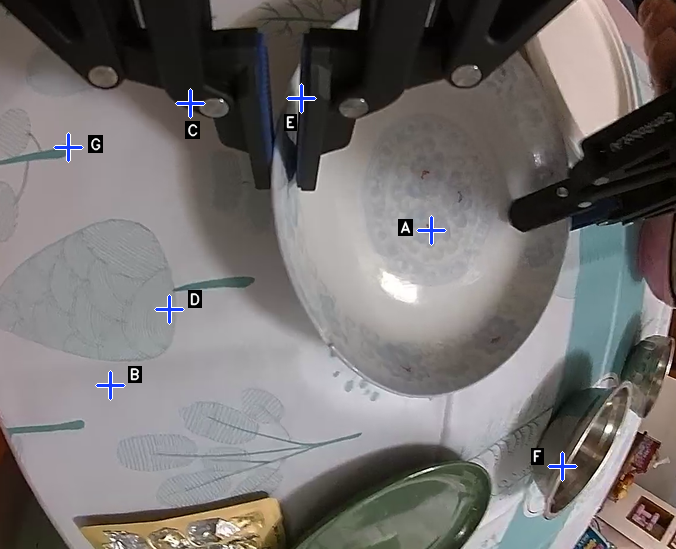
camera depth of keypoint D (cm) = 13.5
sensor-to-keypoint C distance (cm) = 7.2
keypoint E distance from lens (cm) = 8.0
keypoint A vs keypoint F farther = keypoint F
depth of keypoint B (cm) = 12.8
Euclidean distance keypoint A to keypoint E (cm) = 10.5
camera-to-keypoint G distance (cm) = 10.6
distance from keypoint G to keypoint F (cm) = 38.1
